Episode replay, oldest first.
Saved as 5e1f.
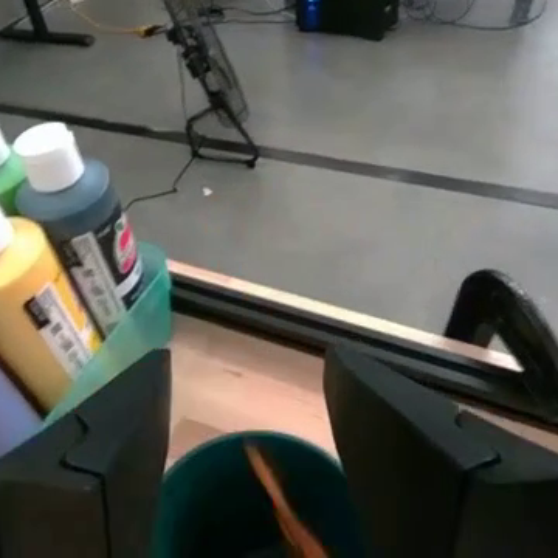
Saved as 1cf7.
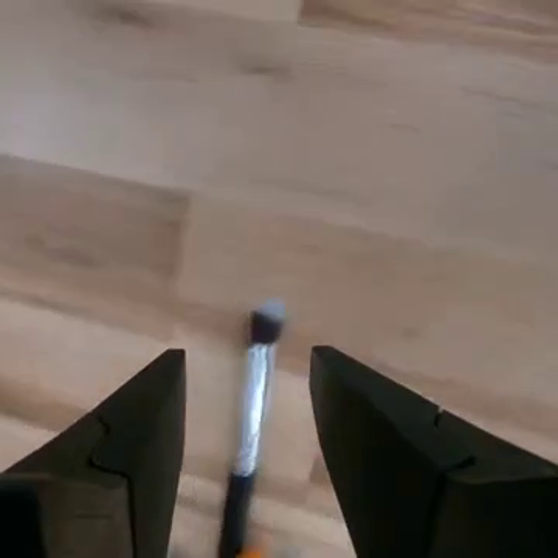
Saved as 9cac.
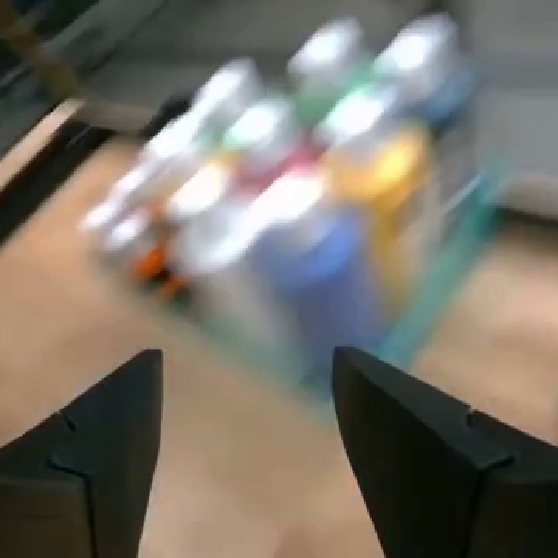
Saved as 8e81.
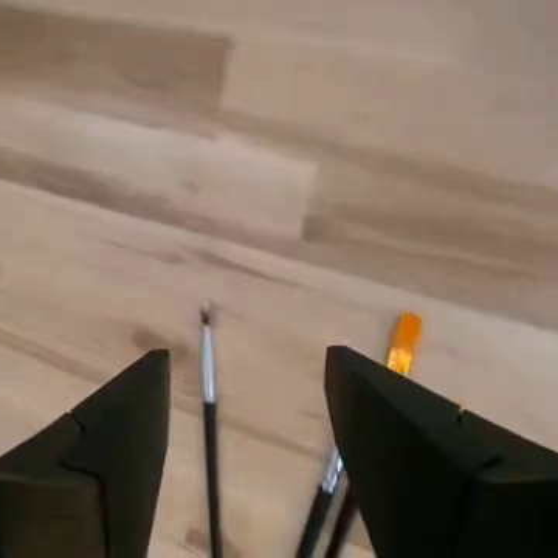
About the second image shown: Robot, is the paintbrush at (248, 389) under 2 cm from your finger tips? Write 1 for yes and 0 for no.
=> 0
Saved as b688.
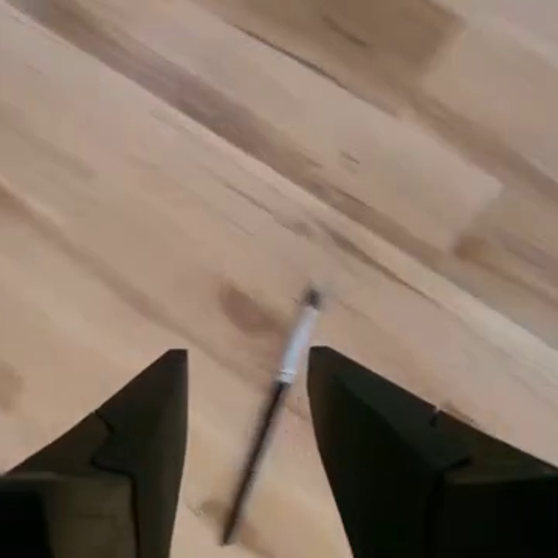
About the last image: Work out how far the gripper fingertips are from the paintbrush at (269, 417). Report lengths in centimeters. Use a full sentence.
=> The paintbrush at (269, 417) is located 15.5 cm from the end effector's fingertips.
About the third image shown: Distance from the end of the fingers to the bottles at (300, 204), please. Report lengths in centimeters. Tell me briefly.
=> Distance from the fingertips to the bottles at (300, 204): 11.7 cm.
